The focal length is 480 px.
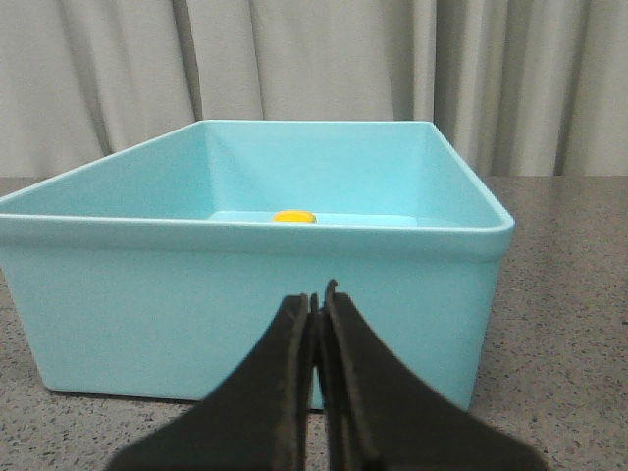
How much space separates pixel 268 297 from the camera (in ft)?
0.695

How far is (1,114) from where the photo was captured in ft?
2.225

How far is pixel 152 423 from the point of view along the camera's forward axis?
23.3 cm

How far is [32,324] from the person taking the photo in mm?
232

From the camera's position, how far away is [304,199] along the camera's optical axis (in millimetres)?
521

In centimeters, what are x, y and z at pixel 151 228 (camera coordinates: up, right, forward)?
(-0.6, -6.9, 20.3)

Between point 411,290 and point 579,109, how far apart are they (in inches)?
23.87

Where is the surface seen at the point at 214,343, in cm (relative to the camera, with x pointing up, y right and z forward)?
(-6.1, -4.7, 22.5)

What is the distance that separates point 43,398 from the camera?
9.85 inches

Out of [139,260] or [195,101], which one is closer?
[139,260]

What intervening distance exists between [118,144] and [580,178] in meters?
0.647

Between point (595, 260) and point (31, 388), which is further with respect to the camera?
point (595, 260)

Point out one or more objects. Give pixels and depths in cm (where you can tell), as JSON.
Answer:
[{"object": "blue box", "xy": [254, 295], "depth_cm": 21.2}, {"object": "yellow beetle", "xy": [293, 218]}]

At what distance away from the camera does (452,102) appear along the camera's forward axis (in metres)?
0.679

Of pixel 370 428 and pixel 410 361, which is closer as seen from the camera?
pixel 370 428

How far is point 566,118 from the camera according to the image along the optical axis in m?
0.684

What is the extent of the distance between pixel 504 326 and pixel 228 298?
7.49 inches

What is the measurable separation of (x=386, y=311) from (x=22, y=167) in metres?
0.688
